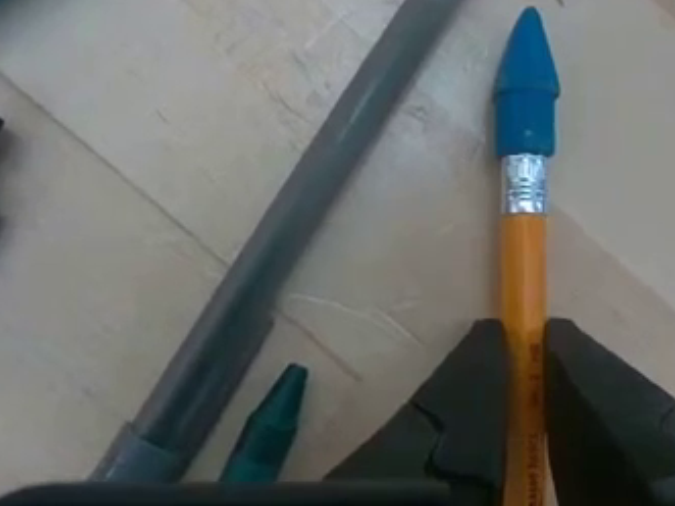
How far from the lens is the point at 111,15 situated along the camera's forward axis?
0.116 meters

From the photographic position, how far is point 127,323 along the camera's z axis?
111 millimetres

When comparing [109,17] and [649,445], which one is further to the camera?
[109,17]

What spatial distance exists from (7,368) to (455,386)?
71mm

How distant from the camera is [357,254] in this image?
0.366 ft

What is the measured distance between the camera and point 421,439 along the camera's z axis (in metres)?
0.066

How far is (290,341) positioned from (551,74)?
2.39 inches

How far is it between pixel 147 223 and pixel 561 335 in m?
0.068

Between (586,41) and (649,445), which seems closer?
(649,445)

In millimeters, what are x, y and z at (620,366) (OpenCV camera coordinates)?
(37, 15, 82)

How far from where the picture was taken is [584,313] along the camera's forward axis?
4.32 inches

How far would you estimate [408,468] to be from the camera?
0.061m

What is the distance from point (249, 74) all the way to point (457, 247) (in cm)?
4.6

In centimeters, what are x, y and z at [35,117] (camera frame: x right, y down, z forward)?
(-4.7, -2.2, 11.4)

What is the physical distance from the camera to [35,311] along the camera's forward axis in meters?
0.111

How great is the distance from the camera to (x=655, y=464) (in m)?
0.058

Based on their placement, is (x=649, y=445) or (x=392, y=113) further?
(x=392, y=113)
